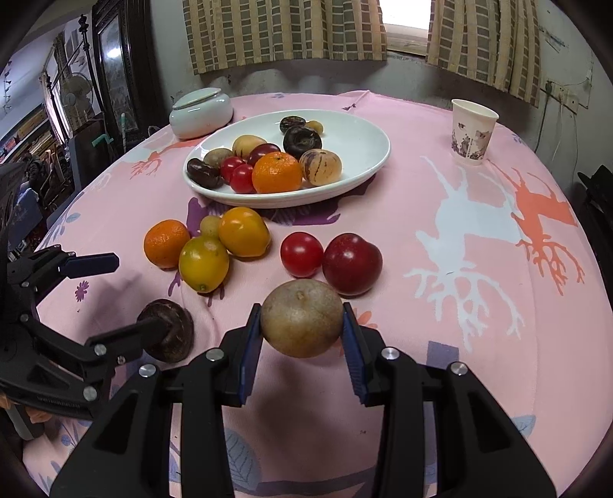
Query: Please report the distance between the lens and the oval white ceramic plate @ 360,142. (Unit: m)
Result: 0.287 metres.
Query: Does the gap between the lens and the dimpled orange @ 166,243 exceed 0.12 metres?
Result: Yes.
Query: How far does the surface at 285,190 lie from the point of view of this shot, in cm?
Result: 20.4 centimetres.
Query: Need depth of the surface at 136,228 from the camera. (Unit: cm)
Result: 23.3 centimetres.
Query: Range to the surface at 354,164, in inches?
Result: 10.2 inches.
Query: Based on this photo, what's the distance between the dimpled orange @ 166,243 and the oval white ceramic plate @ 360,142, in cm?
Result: 26.3 centimetres.
